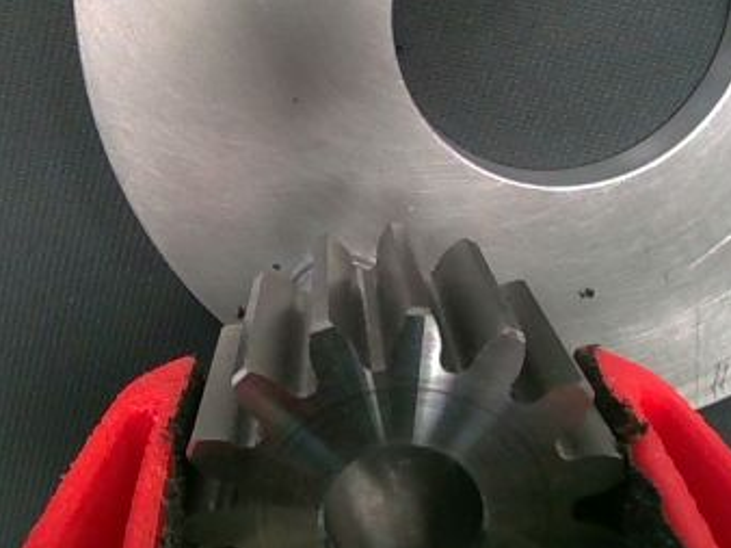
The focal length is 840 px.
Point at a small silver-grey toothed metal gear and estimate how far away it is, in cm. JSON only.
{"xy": [399, 481], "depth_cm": 8.0}
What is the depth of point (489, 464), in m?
0.077
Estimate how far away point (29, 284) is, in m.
0.125
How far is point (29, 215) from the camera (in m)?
0.122
